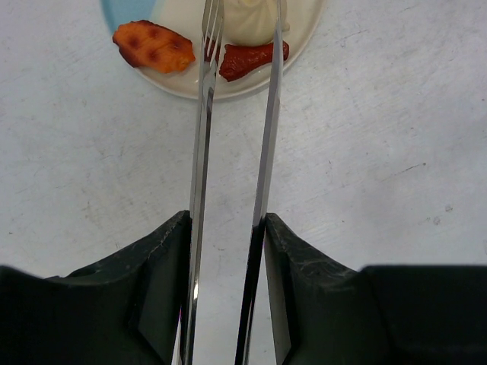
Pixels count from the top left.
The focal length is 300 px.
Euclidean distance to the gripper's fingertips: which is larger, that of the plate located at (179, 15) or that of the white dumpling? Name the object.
The plate
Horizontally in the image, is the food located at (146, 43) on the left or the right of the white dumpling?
Left
